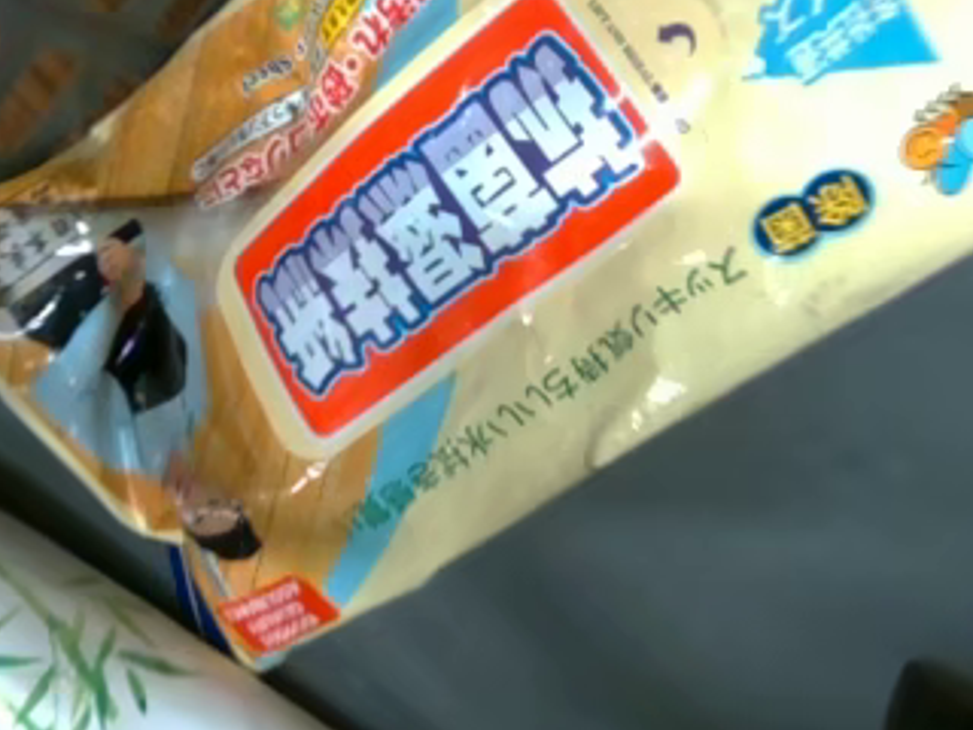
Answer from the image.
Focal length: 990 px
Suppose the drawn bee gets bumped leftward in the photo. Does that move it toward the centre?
yes
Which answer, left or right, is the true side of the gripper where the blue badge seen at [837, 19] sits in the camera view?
right
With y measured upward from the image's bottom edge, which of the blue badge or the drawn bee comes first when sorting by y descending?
the blue badge
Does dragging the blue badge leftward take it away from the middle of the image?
no
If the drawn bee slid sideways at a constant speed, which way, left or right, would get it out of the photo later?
left
